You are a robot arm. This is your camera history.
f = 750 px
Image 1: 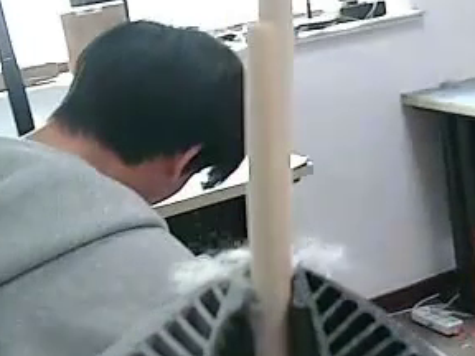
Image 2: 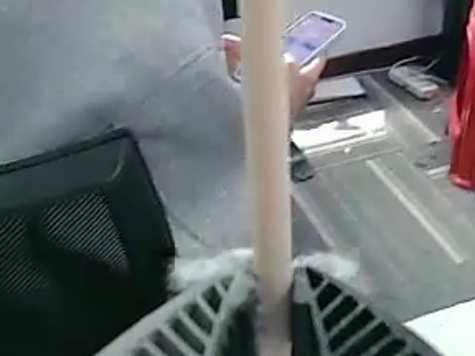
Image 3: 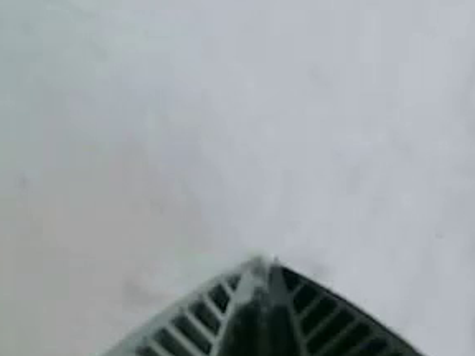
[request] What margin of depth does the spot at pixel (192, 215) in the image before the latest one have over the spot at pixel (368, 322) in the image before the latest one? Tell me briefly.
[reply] 0.47 metres, approximately.
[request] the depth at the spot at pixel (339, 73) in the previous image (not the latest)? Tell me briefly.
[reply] About 2.74 metres from the camera.
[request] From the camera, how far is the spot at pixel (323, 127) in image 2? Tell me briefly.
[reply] Around 2.26 metres.
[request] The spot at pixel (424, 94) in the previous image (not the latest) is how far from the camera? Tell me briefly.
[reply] Roughly 2.35 metres.
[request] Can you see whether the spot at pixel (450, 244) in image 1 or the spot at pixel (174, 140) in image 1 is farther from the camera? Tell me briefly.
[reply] It would be the spot at pixel (450, 244) in image 1.
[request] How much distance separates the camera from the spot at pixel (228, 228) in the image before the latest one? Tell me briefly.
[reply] About 0.59 metres from the camera.
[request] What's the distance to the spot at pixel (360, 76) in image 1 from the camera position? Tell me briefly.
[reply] Estimated at 2.64 metres.
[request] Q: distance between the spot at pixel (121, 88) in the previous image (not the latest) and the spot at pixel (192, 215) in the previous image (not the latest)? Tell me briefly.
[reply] Close to 0.11 metres.
